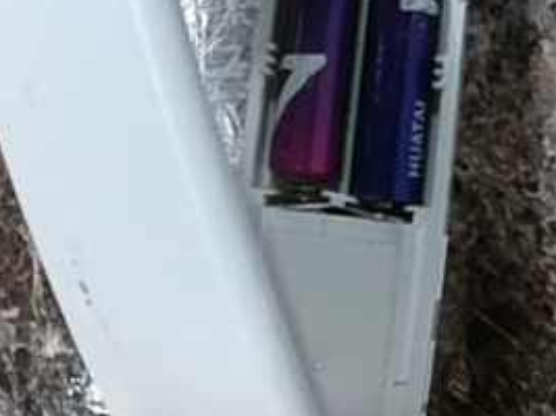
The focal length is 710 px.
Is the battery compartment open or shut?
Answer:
The battery compartment is open.
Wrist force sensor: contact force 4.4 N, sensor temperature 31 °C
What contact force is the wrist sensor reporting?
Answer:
The wrist sensor is reporting a contact force of 4.4 N.
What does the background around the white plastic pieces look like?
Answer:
It is a rough, brown, fuzzy-looking surface with some shiny, crinkled material on it.
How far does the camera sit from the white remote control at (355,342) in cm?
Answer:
9.4
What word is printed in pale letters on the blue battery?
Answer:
HUATAI
